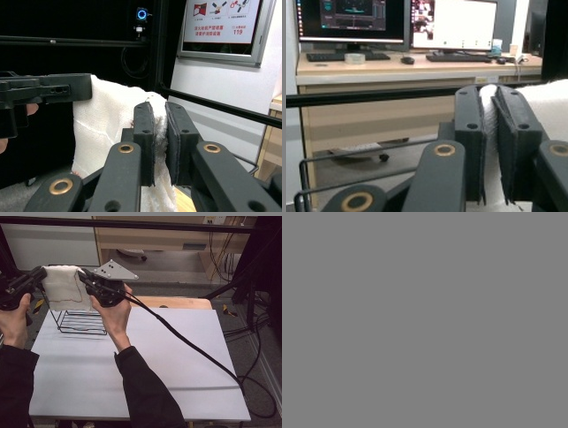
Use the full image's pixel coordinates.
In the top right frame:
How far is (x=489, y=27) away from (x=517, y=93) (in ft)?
6.194

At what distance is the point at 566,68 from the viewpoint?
141.4cm

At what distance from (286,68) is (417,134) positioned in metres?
0.757

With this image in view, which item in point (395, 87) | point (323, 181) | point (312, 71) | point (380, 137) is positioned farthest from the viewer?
point (323, 181)

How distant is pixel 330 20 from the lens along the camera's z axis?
1.584 metres

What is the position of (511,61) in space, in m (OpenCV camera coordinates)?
(0.594, -0.311, 1.786)

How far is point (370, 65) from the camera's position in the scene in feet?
4.748

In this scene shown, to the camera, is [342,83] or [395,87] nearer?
[342,83]

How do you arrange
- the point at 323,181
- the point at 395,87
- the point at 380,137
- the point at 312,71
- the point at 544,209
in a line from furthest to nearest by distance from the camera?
the point at 323,181, the point at 380,137, the point at 395,87, the point at 312,71, the point at 544,209

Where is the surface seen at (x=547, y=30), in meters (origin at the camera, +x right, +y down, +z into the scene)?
(0.650, -0.402, 1.334)

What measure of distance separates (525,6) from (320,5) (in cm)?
491.1

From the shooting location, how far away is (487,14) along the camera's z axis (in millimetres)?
1811

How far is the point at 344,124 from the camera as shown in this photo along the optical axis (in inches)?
56.09

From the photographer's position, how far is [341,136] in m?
1.436

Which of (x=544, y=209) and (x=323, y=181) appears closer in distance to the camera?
(x=544, y=209)

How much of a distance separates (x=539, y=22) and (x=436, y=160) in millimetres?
2579

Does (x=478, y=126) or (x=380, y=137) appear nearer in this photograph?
(x=478, y=126)

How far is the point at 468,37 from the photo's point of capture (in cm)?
184.1

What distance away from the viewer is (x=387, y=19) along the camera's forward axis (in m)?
1.697

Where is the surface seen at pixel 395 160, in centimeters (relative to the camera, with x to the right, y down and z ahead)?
(-21.3, 38.3, 193.8)

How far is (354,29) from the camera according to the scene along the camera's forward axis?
1.649m

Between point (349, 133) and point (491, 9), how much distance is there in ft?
4.089

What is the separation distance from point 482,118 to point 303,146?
56.22 inches
